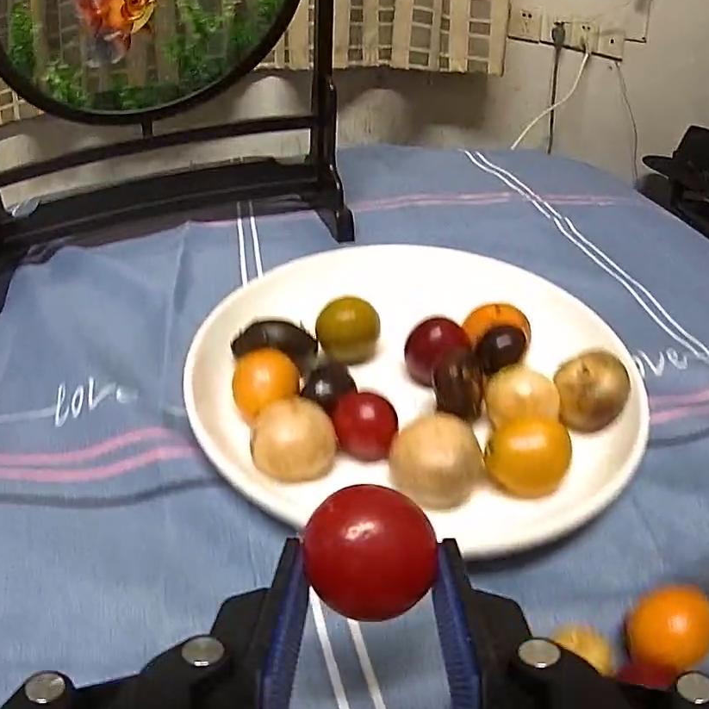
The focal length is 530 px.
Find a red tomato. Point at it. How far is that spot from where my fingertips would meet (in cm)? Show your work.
Where the fingertips would meet: at (366, 555), depth ≈ 13.1 cm
Red tomato: at (370, 545), depth ≈ 10.6 cm
Ahead = object depth - fingertip depth = 10.6 - 13.1 = -2.5 cm
Right of the fingertips ≈ 0.1 cm
Down from the fingertips ≈ -0.9 cm
Distance = sqrt(ahead^2 + right^2 + down^2) = sqrt((-2.5)^2 + 0.1^2 + (-0.9)^2) = 2.7 cm
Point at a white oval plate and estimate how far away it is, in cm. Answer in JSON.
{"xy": [408, 281], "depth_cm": 36.9}
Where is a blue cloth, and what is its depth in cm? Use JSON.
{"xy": [34, 510], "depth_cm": 23.1}
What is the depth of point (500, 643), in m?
0.08
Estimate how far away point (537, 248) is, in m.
0.45
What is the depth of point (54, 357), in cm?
32.1
